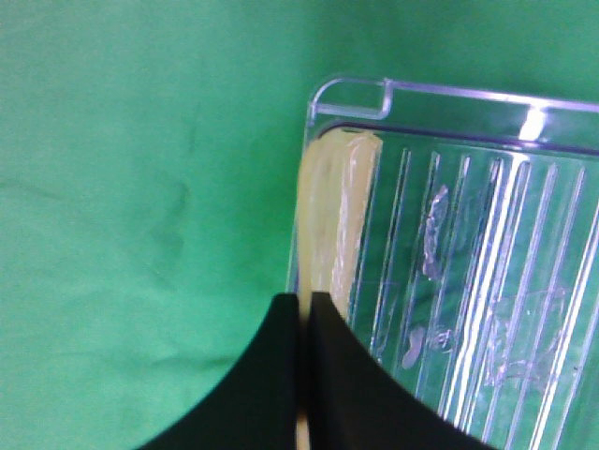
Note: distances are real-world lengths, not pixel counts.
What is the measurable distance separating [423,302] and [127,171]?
0.128 metres

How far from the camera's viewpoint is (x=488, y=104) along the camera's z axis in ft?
0.556

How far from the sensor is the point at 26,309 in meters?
0.191

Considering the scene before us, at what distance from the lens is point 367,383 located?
0.077m

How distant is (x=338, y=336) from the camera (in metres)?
0.093

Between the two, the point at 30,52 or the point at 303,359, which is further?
the point at 30,52

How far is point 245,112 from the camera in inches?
6.74

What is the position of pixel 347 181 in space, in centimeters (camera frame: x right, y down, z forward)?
(1.9, -0.9, 17.2)

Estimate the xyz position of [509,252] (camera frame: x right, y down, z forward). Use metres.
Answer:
(0.084, 0.019, 0.183)

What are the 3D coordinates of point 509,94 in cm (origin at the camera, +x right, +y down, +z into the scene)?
(7.7, -4.0, 16.9)

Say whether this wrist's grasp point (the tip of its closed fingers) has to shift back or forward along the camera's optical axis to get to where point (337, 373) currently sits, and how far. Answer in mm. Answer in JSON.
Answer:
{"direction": "back", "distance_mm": 41}

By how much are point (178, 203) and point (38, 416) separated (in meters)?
0.117

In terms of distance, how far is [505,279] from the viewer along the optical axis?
0.186m

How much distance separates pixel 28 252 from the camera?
18.5 cm

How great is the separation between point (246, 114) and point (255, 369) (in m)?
0.110

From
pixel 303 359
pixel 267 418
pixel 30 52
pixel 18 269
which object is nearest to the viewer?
pixel 267 418

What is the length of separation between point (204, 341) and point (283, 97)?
105 millimetres

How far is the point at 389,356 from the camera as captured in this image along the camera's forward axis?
194 millimetres

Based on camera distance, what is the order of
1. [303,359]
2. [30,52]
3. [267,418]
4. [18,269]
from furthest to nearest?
[18,269], [30,52], [303,359], [267,418]

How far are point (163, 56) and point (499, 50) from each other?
0.393 feet

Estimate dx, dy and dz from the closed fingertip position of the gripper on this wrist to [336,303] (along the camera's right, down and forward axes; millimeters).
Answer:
(16, 8, 65)

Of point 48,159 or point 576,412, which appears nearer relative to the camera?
point 48,159

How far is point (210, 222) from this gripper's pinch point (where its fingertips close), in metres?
0.074

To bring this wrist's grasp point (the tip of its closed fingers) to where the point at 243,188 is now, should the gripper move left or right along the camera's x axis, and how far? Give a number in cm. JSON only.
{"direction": "left", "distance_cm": 2.1}

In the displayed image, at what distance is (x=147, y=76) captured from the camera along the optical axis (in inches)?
6.63

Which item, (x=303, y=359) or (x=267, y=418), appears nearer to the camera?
(x=267, y=418)

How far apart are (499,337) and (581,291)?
3.7 centimetres
